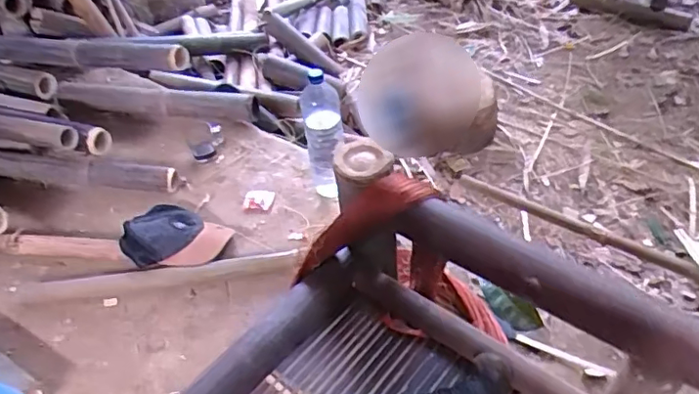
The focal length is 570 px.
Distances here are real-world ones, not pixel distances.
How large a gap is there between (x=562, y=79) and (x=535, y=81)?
9.8 cm

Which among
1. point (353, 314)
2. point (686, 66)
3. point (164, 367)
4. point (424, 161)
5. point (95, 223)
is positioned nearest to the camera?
point (353, 314)

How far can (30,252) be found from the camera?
122.6cm

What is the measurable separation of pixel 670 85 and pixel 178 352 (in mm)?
1836

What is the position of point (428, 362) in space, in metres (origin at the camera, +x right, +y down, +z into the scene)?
(0.093, 0.194, 0.664)

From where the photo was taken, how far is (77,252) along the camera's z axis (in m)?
1.209

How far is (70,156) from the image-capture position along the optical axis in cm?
136.5

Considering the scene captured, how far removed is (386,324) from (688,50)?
1.990m

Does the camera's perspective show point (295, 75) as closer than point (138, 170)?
No

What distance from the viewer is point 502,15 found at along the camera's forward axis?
7.890 ft

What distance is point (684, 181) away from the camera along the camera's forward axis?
1.641m

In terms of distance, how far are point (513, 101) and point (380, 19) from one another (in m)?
0.751

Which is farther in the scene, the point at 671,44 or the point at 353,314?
the point at 671,44

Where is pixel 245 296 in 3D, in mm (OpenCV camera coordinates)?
(-213, 205, 1164)

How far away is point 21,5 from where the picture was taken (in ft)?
5.476

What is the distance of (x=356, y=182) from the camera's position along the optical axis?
679 millimetres

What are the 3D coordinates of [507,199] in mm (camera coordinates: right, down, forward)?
(390, 7, 1397)

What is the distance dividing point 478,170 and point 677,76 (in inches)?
34.46

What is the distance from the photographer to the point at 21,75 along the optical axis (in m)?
1.530

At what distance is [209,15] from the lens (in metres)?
2.295

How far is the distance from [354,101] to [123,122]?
72.8 centimetres

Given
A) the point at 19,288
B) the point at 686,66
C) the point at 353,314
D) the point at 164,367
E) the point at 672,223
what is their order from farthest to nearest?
1. the point at 686,66
2. the point at 672,223
3. the point at 19,288
4. the point at 164,367
5. the point at 353,314

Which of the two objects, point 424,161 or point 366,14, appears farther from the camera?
point 366,14
